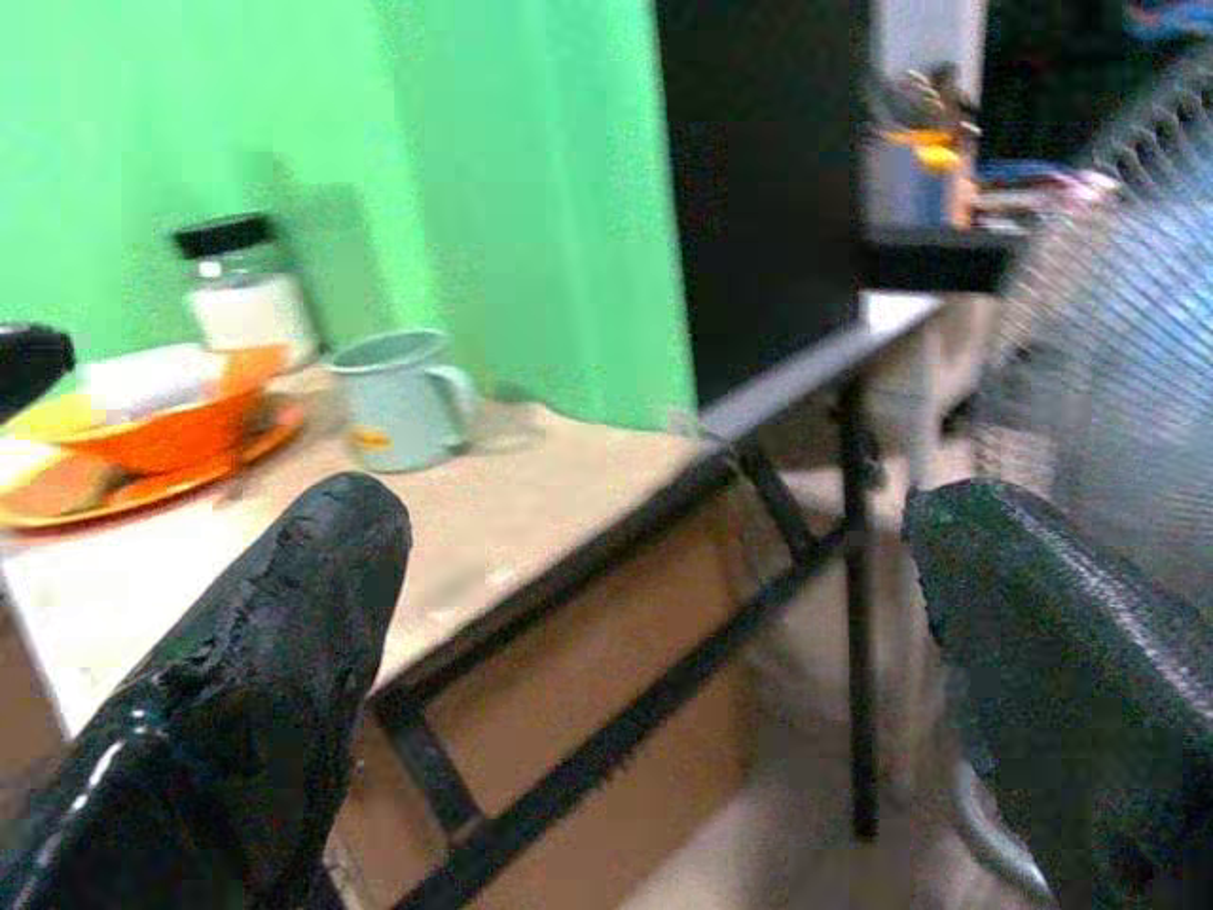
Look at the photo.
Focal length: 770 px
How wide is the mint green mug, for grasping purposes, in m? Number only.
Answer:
0.084
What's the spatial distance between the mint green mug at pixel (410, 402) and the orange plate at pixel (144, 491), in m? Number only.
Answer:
0.221
